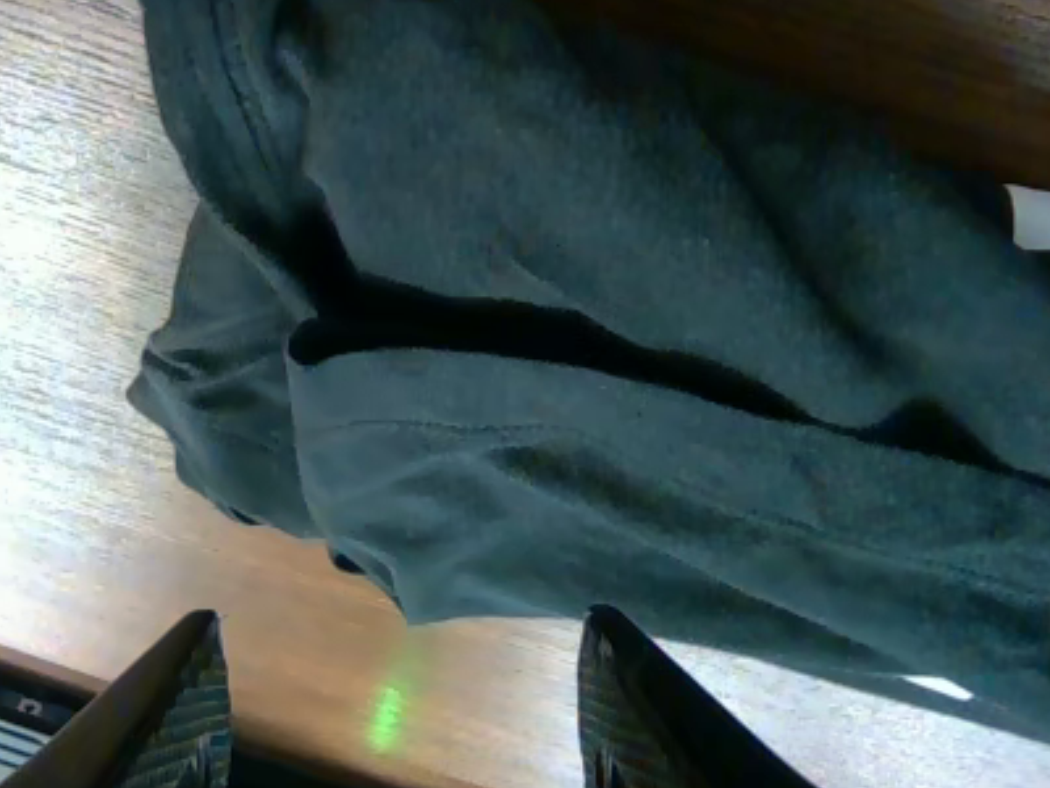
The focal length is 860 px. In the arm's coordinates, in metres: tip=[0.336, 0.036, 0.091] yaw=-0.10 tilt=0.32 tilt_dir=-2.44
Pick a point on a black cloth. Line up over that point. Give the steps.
Black cloth: at (620, 348)
Spot straight below the gripper: (494, 308)
Offset right in the picture: about 0.022 m
Offset up in the picture: about -0.005 m
Picture right, in the arm's axes = (cos(yaw), sin(yaw)) = (cos(-0.10), sin(-0.10)) = (0.995, -0.100)
Picture up, in the arm's axes = (-sin(yaw), cos(yaw)) = (0.100, 0.995)
Move = offset right * picture right + offset up * picture up = 0.022 * (0.995, -0.100) + (-0.005) * (0.100, 0.995) = (0.021, -0.007) m
Goal = tip + move = (0.336, 0.036) + (0.021, -0.007) = (0.357, 0.029) m
Length of the move = sqrt(0.021^2 + (-0.007)^2) = 0.022 m
Lined up before moving (within 0.02 m)? 0.022 >= 0.02, so no
